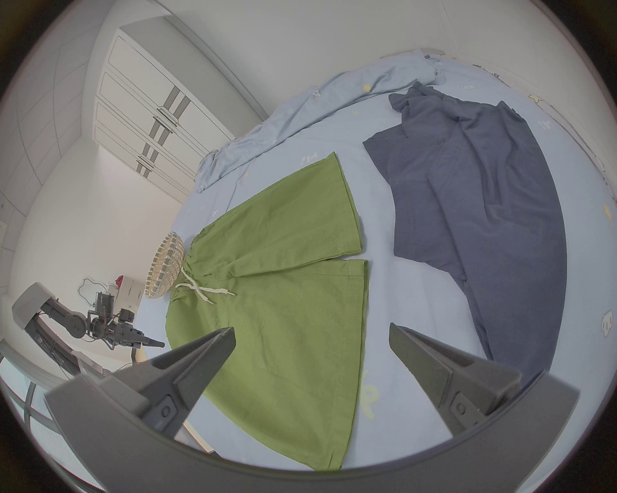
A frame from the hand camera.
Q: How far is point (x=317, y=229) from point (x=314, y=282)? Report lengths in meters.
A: approximately 0.083 meters
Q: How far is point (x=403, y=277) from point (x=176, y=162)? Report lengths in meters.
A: approximately 2.081 meters
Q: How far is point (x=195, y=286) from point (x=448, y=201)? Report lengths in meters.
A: approximately 0.517 meters
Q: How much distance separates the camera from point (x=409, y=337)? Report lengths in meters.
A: approximately 0.068 meters
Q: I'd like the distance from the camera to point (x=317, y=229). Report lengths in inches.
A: approximately 10.0 inches
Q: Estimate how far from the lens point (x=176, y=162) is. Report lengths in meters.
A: approximately 1.336 meters
